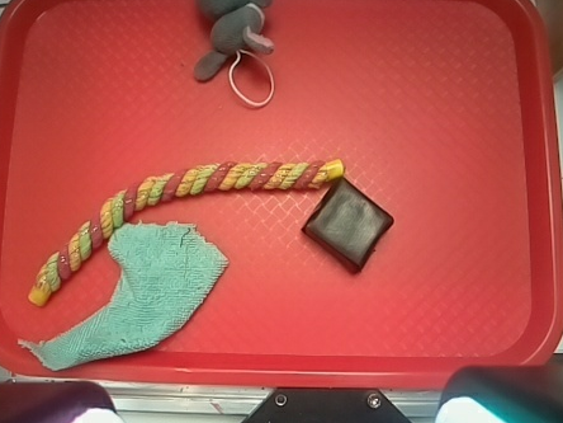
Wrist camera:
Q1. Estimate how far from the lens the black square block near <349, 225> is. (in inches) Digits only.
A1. 10.4

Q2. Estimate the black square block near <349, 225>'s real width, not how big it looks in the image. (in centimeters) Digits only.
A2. 4.4

